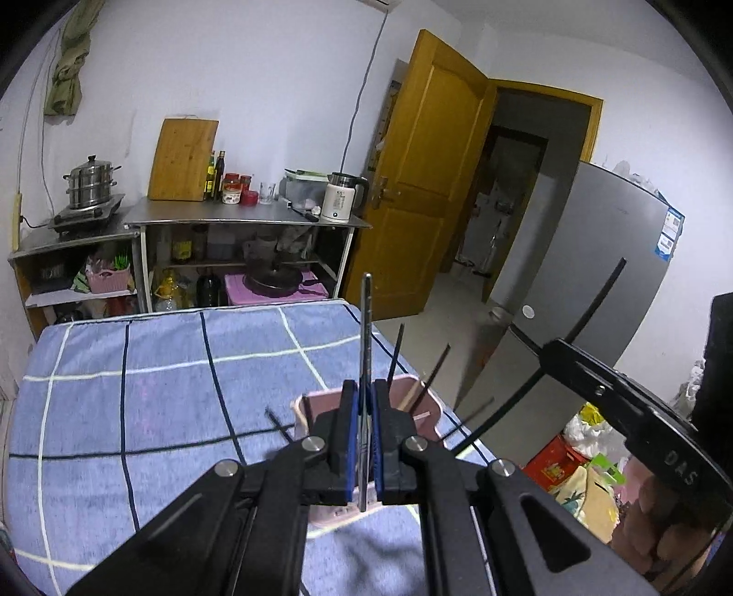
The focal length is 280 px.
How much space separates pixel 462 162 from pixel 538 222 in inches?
52.25

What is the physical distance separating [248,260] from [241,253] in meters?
0.064

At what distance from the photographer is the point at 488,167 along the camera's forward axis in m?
2.942

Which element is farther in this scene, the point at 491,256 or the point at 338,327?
the point at 491,256

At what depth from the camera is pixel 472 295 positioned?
3096 mm

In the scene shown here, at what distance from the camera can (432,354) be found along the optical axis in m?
1.866

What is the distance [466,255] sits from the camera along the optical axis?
11.765 feet

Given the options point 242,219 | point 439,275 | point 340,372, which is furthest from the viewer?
point 439,275

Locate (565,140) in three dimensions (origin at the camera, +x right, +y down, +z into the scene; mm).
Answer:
(1984, -1707, 1817)

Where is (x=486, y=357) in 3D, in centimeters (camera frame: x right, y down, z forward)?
(95.2, 32.8, 200.7)

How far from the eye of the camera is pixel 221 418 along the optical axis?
0.338 m

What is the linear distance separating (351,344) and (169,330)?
0.363 m

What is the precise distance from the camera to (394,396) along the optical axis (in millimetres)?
321

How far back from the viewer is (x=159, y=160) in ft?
3.210

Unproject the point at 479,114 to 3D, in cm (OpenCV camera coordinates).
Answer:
(78.4, -134.0, 141.8)

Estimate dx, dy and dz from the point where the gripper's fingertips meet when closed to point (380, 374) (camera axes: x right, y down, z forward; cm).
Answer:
(3.2, 7.3, 37.5)

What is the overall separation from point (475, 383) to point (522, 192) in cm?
270.4

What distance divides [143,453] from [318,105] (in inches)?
67.51

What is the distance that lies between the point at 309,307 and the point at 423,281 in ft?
5.256

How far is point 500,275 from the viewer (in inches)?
111.71

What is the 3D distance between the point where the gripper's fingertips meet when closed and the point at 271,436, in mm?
276

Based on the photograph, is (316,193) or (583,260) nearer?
(583,260)

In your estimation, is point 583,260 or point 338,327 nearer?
point 338,327

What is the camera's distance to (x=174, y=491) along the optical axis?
227 millimetres

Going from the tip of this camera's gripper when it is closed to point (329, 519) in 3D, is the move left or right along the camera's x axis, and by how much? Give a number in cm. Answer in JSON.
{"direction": "left", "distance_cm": 3.7}

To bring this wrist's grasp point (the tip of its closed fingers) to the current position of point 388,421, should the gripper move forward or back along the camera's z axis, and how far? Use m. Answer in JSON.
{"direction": "back", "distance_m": 0.041}

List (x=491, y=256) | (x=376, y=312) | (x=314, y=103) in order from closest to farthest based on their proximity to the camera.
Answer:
(x=314, y=103) → (x=376, y=312) → (x=491, y=256)
